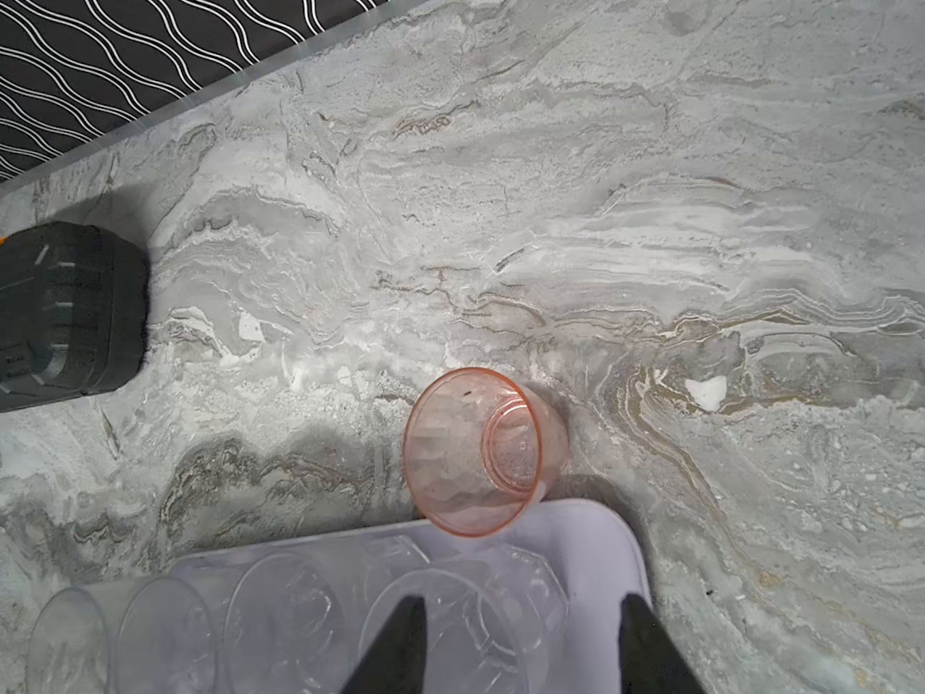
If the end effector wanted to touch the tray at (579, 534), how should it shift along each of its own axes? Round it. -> right: 3 cm / down: 12 cm / forward: 14 cm
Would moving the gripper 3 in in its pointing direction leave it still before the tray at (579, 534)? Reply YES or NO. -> YES
